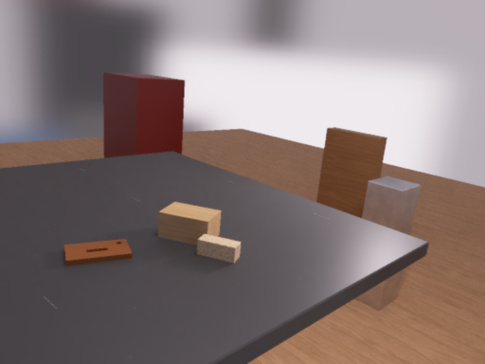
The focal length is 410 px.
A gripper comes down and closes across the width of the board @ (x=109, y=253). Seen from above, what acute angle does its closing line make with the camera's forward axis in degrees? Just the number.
25
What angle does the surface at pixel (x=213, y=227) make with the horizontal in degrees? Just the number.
90
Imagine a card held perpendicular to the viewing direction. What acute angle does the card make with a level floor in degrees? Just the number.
74
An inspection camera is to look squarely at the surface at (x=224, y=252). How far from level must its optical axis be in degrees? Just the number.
0
